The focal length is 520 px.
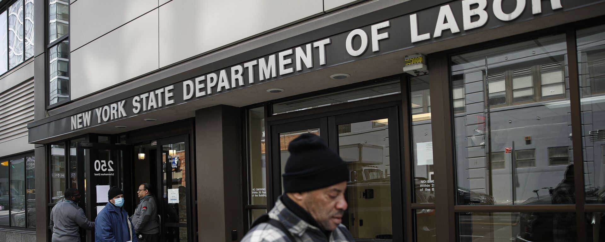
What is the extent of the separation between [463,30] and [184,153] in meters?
6.14

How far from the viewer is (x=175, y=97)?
799cm

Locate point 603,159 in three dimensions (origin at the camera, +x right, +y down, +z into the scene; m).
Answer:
(2.80, 0.36, 4.82)

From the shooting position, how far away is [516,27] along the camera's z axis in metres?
4.86

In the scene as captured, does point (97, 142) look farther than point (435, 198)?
Yes

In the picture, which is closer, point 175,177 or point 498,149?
point 498,149

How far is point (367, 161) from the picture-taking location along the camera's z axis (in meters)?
6.94

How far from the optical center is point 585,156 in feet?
16.1

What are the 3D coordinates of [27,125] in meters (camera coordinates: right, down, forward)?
(-6.48, 0.12, 12.25)

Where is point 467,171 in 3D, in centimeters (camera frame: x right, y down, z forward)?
(181, 56, 570)

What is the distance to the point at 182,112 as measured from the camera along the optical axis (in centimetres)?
873

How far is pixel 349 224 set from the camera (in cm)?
713

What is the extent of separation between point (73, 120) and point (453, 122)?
7758 millimetres

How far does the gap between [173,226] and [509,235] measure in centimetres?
646

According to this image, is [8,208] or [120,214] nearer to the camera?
[120,214]

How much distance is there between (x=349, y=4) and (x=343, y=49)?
65 centimetres

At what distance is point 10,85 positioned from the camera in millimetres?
14469

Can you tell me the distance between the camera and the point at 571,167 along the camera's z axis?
5.02 meters

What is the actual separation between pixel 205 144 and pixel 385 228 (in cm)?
342

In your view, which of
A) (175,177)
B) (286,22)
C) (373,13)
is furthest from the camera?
(175,177)

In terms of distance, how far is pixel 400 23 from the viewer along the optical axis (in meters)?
5.45

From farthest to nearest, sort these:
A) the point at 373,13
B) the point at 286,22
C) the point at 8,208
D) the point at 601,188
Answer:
the point at 8,208 → the point at 286,22 → the point at 373,13 → the point at 601,188

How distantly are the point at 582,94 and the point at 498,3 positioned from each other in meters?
1.25
